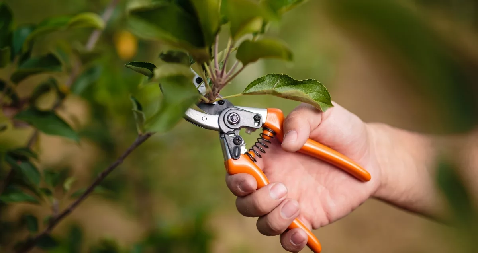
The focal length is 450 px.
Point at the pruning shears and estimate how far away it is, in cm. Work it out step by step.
Pixel: (271, 130)
Opposite edges: (196, 104), (367, 180)
Size in pixels = sqrt((367 - 196)^2 + (180 - 104)^2) = 187 px
True size: about 16.7 cm
Distance = focal length * true size / size in pixels = 450 * 16.7 / 187 = 40.2 cm
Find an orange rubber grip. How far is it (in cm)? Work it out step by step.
Pixel: (317, 148)
Opposite edges: (267, 117), (370, 179)
Size in pixels = sqrt((370 - 267)^2 + (179 - 117)^2) = 120 px
True size: about 11.6 cm
Distance = focal length * true size / size in pixels = 450 * 11.6 / 120 = 43.5 cm
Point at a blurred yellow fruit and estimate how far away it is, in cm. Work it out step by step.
Pixel: (126, 45)
Opposite edges: (122, 30), (129, 59)
Size in pixels = sqrt((129 - 122)^2 + (59 - 30)^2) = 30 px
True size: about 4.4 cm
Distance = focal length * true size / size in pixels = 450 * 4.4 / 30 = 66.0 cm
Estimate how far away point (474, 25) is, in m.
0.187
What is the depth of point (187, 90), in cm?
29.8
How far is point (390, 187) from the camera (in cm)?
52.8
